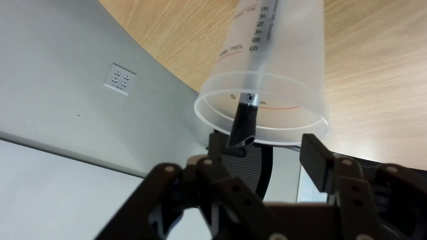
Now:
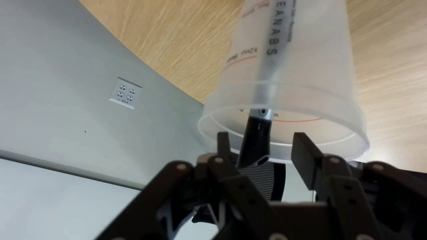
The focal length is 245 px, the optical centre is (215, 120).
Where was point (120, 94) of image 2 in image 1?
[115, 80]
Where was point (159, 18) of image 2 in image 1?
[164, 11]
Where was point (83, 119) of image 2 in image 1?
[76, 102]
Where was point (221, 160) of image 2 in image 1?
on the gripper
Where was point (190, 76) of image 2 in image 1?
[188, 65]
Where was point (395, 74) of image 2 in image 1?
[368, 74]
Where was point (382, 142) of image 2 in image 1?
[359, 135]
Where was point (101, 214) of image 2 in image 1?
[92, 196]
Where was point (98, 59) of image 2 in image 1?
[93, 44]
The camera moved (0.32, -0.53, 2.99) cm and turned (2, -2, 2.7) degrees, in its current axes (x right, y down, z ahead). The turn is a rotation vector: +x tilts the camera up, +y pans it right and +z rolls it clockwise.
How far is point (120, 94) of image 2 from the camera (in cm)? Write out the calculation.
Match in image 1: (115, 80)
Lens distortion: small
Without the rotation = (115, 80) rotated by (-2, 2, -2.7) degrees = (124, 94)
Shift in x = 124 - 120 = 4 px, too small to triangulate
Estimated depth ≈ 115.9 cm
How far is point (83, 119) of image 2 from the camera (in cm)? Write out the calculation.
Match in image 1: (76, 102)
Lens distortion: small
Without the rotation = (76, 102) rotated by (-2, 2, -2.7) degrees = (87, 117)
Shift in x = 87 - 83 = 4 px, too small to triangulate
Estimated depth ≈ 105.6 cm
